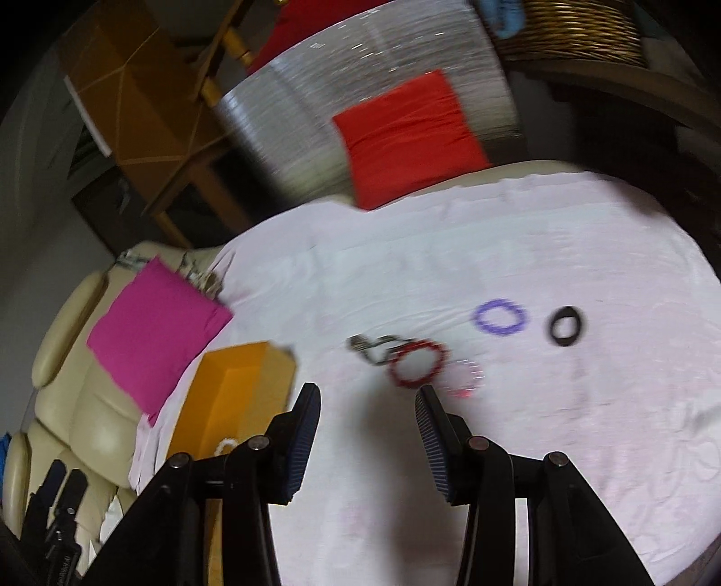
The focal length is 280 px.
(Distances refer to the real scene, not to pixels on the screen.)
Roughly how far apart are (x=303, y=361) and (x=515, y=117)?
3.230 ft

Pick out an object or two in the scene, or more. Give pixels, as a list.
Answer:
- pink bracelet [464, 377]
- metal chain [372, 347]
- purple bracelet [500, 317]
- red bead bracelet [418, 364]
- black ring [567, 326]

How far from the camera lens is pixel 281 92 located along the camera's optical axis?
0.71 metres

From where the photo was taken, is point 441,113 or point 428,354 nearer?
point 428,354

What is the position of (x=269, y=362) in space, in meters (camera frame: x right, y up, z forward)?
(-0.127, -0.059, 0.350)

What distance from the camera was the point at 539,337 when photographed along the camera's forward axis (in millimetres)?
254

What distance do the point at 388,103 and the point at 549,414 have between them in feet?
2.96

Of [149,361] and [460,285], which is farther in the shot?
[149,361]

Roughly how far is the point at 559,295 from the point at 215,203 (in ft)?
3.60

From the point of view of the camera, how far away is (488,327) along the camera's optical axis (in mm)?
292

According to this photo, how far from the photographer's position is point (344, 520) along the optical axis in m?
0.23

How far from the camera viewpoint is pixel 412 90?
25.05 inches

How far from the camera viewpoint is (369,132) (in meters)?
0.73

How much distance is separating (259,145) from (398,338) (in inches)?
39.59

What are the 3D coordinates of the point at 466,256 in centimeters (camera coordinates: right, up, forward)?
(15.0, 9.1, 38.4)

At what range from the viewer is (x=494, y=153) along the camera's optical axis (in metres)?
0.78

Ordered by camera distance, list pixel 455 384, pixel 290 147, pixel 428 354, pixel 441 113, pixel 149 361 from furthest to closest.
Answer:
pixel 290 147
pixel 441 113
pixel 149 361
pixel 428 354
pixel 455 384

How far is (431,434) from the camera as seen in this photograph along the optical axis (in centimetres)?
8.9
